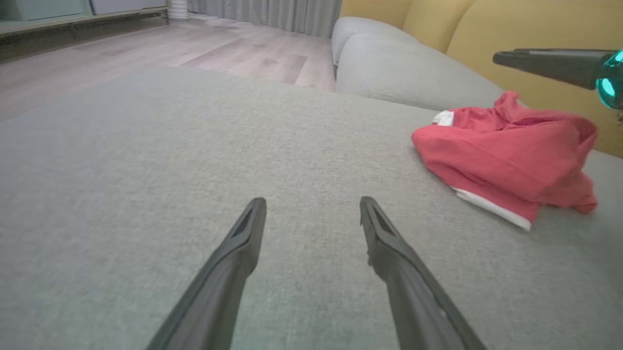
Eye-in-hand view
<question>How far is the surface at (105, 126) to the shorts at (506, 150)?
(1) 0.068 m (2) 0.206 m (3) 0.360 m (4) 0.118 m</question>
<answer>(3)</answer>
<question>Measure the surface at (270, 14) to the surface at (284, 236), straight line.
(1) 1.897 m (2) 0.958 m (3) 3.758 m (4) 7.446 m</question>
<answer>(3)</answer>
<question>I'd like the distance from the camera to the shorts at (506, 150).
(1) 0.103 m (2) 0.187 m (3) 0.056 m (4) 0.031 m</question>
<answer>(2)</answer>
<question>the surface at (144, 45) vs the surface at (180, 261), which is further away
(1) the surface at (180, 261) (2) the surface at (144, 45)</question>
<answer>(2)</answer>
